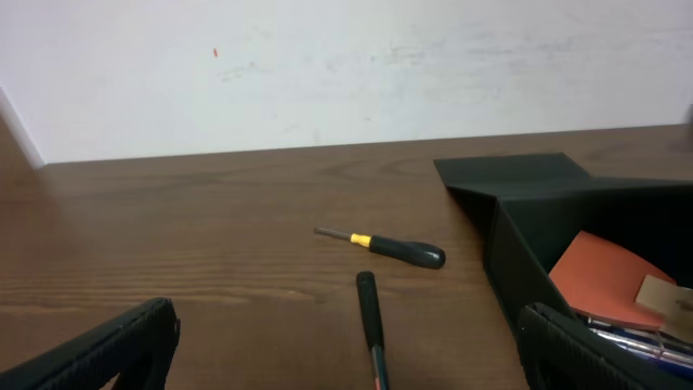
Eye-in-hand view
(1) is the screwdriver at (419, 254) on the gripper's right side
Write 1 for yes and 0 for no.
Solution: 1
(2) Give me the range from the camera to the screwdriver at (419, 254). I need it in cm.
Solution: Close to 34.5 centimetres.
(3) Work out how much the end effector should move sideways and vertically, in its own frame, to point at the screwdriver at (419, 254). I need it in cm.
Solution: You'd move 6.9 centimetres right and 13.1 centimetres down.
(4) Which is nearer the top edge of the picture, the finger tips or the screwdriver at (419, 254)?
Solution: The screwdriver at (419, 254) is nearer the top of the picture than the finger tips.
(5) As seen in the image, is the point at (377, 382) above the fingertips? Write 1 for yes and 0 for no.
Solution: 0.
